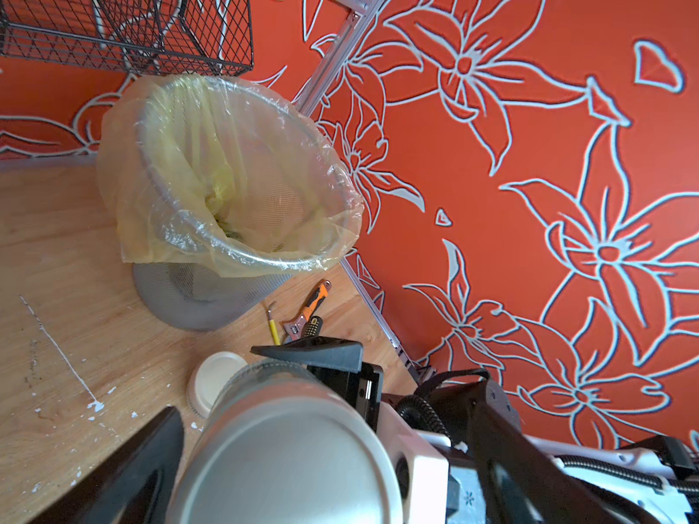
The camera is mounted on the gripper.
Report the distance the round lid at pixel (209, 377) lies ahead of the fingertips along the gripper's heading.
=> 22 cm
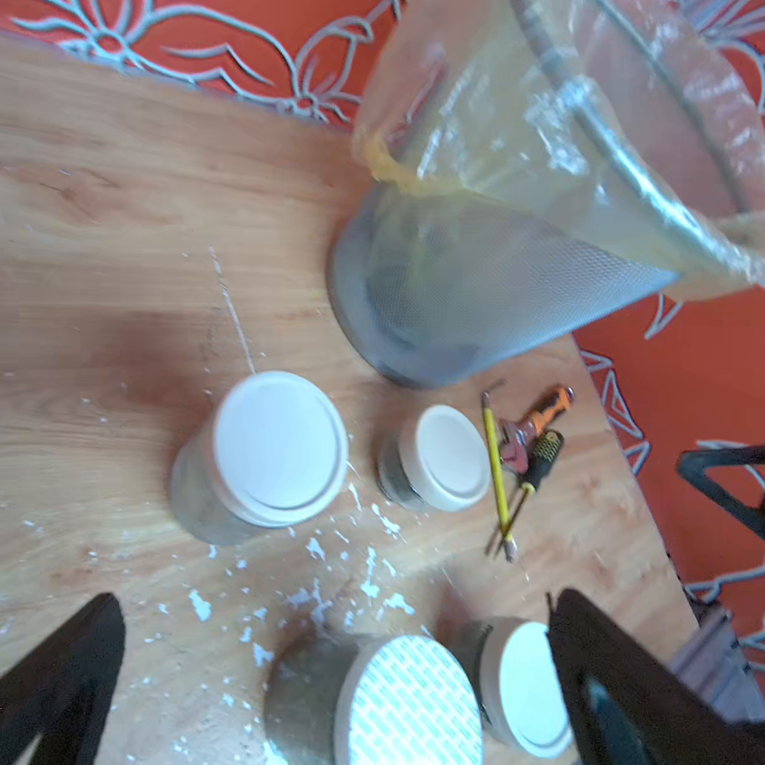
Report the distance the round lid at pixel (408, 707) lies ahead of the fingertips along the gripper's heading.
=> 6 cm
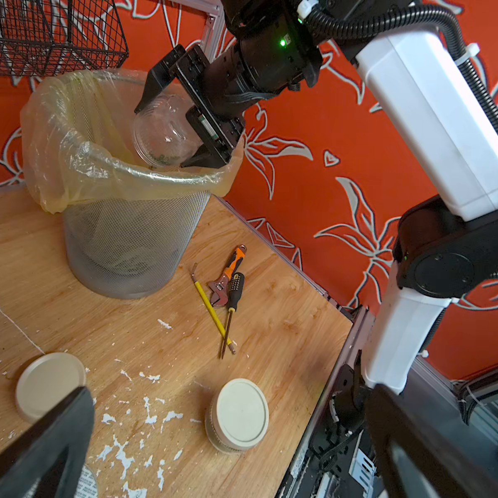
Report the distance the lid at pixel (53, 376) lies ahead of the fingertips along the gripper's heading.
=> 20 cm
